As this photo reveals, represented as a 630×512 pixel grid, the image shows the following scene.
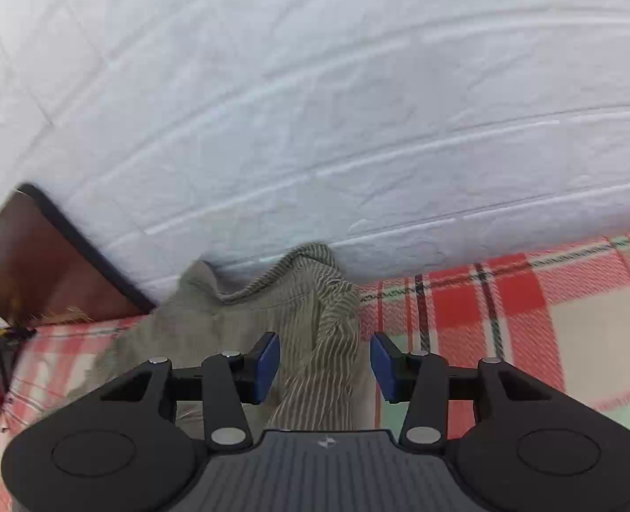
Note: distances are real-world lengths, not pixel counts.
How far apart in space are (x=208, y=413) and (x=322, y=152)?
212 millimetres

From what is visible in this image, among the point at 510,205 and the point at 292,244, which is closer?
the point at 510,205

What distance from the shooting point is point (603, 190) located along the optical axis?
0.687 feet

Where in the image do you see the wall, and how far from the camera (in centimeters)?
(318, 106), 21.7 centimeters

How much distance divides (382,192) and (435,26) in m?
0.14

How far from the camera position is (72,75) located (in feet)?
0.62

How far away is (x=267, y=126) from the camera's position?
0.23 metres

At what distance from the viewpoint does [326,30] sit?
0.17m

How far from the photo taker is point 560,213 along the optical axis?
8.96 inches

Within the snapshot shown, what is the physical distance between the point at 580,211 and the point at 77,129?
453mm

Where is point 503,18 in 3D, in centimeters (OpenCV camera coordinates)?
(11.8, -15.3, 14.6)

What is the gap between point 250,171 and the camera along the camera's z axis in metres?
0.26

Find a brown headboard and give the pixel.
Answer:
(30,255)

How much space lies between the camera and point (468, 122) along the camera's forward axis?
0.20m

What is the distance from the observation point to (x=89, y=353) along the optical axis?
441mm

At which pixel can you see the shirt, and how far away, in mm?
[274, 299], 283 mm

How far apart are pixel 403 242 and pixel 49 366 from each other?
69.8 centimetres

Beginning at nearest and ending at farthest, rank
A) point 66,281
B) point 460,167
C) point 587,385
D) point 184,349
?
point 587,385, point 460,167, point 184,349, point 66,281

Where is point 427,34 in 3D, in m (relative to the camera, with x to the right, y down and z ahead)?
(0.070, -0.141, 0.167)

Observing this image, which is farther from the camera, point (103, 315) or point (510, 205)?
point (103, 315)
